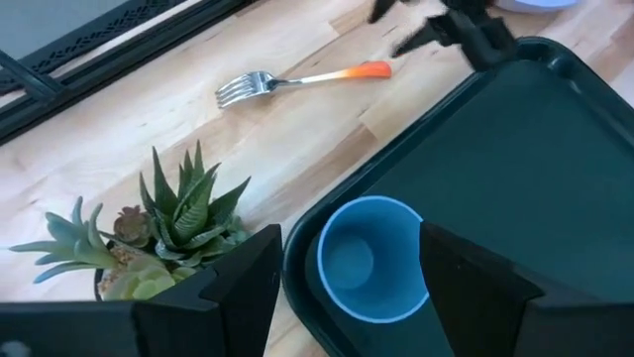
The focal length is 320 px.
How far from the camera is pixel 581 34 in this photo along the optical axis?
0.437 meters

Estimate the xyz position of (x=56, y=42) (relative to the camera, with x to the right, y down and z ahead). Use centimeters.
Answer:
(-26.9, -14.3, 32.4)

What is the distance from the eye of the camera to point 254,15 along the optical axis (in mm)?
375

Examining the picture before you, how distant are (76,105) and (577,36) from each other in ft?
2.036

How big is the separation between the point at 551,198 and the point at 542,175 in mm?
29

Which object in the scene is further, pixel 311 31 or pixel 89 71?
pixel 311 31

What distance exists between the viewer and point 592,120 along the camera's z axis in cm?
39.9

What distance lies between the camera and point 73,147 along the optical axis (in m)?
0.308

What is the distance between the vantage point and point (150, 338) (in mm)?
38

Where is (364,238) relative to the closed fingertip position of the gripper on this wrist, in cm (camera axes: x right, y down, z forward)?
(3.3, 3.7, 20.8)

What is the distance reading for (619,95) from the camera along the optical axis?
38.9 centimetres

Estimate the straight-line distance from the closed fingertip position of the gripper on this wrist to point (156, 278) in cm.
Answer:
15.8

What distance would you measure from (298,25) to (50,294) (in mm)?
366

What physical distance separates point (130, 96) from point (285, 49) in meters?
0.174

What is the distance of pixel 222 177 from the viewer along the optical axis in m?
0.320

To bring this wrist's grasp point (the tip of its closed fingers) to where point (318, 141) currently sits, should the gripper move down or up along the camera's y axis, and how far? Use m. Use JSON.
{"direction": "up", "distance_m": 0.063}

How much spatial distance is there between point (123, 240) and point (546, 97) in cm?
47.5

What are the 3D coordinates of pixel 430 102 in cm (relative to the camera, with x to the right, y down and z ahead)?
(13.0, -9.3, 37.6)

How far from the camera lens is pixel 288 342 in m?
0.288

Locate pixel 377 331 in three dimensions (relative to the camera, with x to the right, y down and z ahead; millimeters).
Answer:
(54, 141, 300)

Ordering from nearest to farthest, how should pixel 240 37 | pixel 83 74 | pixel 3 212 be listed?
1. pixel 3 212
2. pixel 83 74
3. pixel 240 37

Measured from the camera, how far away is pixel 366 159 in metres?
0.346

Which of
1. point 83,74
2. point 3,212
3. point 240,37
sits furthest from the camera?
point 240,37

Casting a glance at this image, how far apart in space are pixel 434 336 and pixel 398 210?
158 millimetres

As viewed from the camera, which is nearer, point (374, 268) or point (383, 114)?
point (374, 268)

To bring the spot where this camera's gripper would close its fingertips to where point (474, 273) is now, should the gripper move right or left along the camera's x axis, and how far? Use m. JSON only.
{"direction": "right", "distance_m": 0.025}
